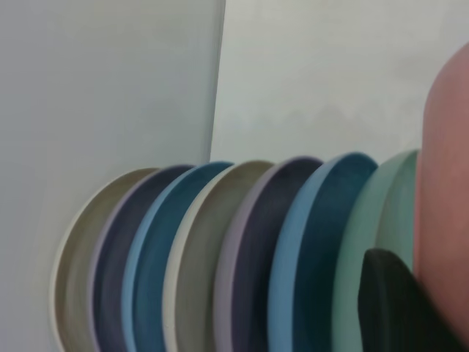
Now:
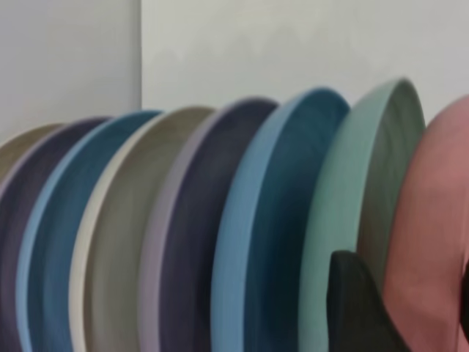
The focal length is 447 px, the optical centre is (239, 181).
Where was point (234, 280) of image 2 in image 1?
[286, 280]
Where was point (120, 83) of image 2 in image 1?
[193, 142]
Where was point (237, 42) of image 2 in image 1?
[290, 114]
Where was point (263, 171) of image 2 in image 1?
[310, 206]
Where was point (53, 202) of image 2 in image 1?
[154, 223]
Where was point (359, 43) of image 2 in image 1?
[391, 120]
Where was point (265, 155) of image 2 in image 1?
[312, 195]
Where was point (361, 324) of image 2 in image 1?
on the gripper
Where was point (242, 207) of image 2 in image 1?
[294, 231]
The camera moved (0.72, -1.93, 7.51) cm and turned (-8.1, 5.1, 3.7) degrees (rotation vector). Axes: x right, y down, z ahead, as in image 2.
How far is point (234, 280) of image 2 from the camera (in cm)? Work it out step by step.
In image 1: (286, 280)
Lens distortion: small
Corrected for the turn = (286, 280) rotated by (8.1, -5.1, -3.7) degrees = (250, 213)
Parallax in y = 213 - 280 = -67 px
Pixels from centre = 213 - 181 = 32 px
Depth = (focal length * move down - pixels from centre * move ahead) / parallax = (447 * (-1.93) - 32 * 7.51) / (-67) = (-862.71 - 240.32) / (-67) = -1103.03 / (-67) = 16.5 cm
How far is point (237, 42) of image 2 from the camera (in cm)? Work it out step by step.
In image 1: (290, 114)
Lens distortion: small
Corrected for the turn = (290, 114) rotated by (8.1, -5.1, -3.7) degrees = (244, 46)
Parallax in x = 244 - 237 = 7 px, too small to triangulate
Depth ~ 38.2 cm
